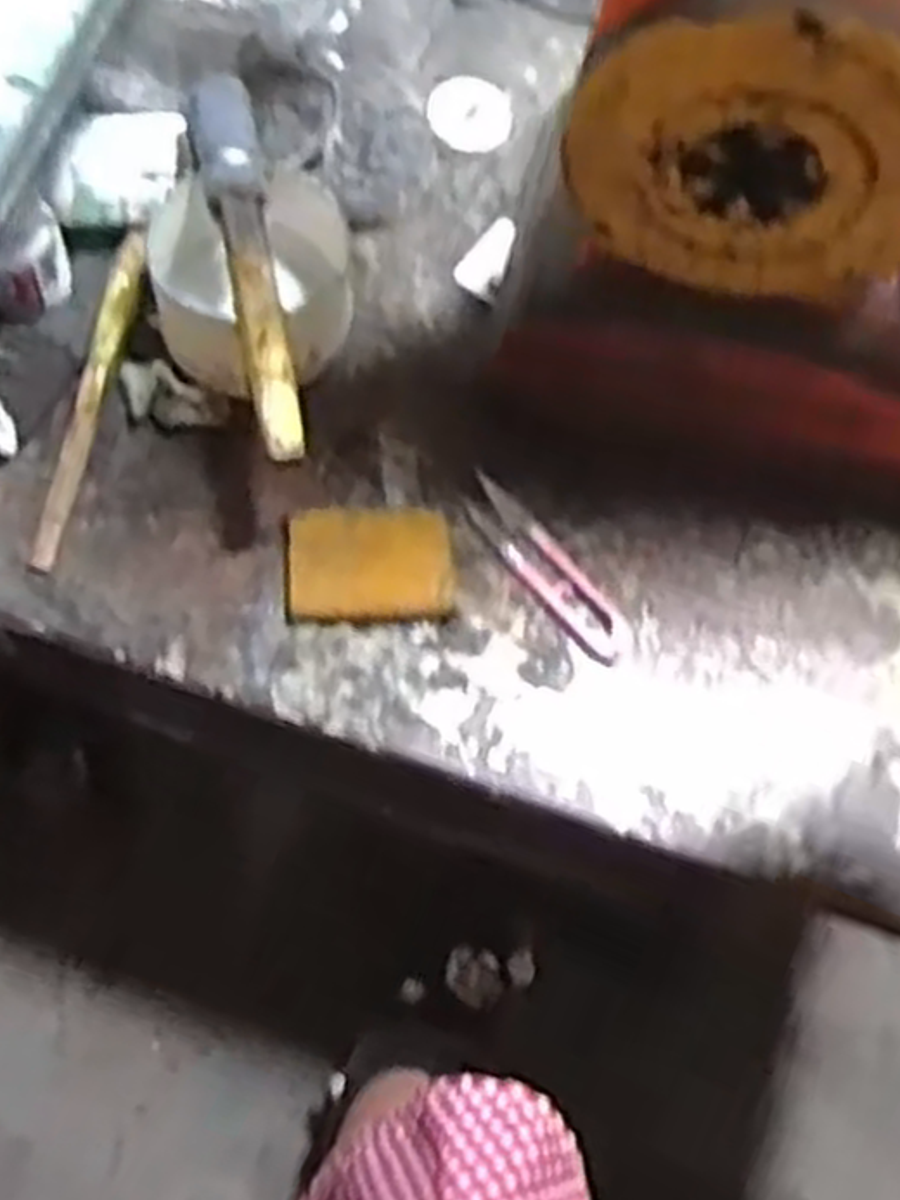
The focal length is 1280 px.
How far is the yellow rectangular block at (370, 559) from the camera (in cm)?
56.5
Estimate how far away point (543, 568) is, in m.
0.563
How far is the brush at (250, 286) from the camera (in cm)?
54.2
